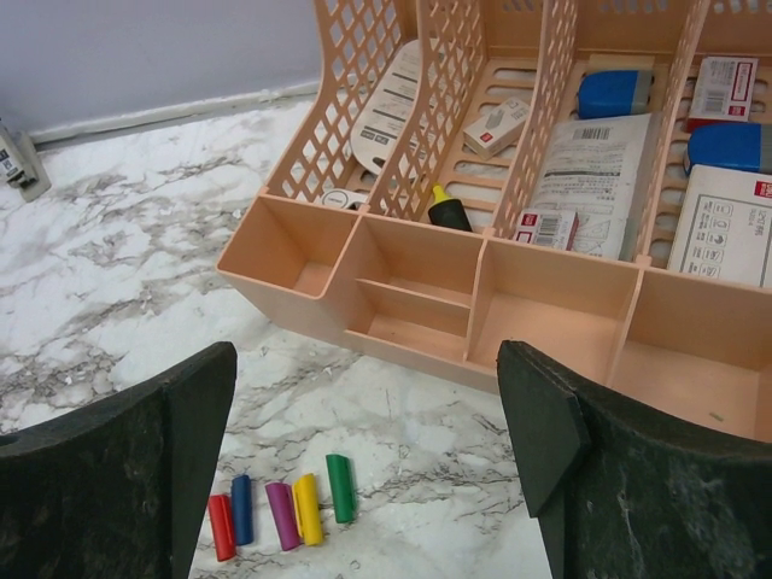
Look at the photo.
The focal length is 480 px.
If the yellow cap @ (x=438, y=189) and the purple cap @ (x=280, y=493) traded places, would the purple cap @ (x=280, y=493) end up to the left or right of the yellow cap @ (x=438, y=189)?
[A] left [B] right
=> B
Seen from the wrist camera, if a straight sideways move brings the gripper against the purple cap @ (x=280, y=493), which side of the purple cap @ (x=280, y=493), left or right, gets touched?
[A] right [B] left
=> A
If paint floods the photo upward from the bottom, does the purple cap @ (x=280, y=493) stay clear of it longer than the yellow cap @ (x=438, y=189)?
[A] yes [B] no
=> B
